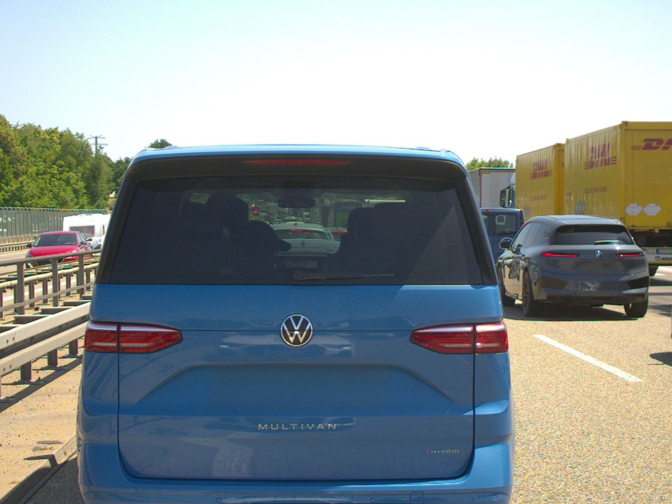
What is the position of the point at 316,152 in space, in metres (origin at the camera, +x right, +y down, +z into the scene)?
(-0.08, -0.42, 6.15)

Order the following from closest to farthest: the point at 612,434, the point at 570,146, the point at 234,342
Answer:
the point at 234,342 → the point at 612,434 → the point at 570,146

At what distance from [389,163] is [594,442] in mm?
5163

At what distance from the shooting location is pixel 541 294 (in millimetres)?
24120

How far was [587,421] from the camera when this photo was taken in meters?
11.3

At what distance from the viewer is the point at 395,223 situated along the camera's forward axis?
19.1 feet

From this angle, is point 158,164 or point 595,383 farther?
point 595,383

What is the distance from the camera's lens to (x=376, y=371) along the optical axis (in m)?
5.64

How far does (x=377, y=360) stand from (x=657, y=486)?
11.7 feet

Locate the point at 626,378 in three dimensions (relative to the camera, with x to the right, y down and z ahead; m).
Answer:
(2.94, 1.27, 14.66)

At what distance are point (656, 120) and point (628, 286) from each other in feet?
44.7

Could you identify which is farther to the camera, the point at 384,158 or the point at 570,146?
the point at 570,146

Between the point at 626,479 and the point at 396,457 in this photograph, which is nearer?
the point at 396,457

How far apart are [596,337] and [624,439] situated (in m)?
9.78

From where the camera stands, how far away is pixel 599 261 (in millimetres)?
22902

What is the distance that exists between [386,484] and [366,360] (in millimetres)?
490

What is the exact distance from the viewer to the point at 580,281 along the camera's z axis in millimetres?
22792

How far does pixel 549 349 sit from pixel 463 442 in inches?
492

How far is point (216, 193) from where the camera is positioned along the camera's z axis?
18.7 ft

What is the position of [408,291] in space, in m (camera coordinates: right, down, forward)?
(0.28, 0.15, 5.61)

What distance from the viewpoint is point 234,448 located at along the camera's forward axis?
5614 millimetres

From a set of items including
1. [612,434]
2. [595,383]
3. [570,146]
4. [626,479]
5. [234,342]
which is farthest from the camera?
[570,146]

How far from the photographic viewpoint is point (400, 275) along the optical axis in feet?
18.8
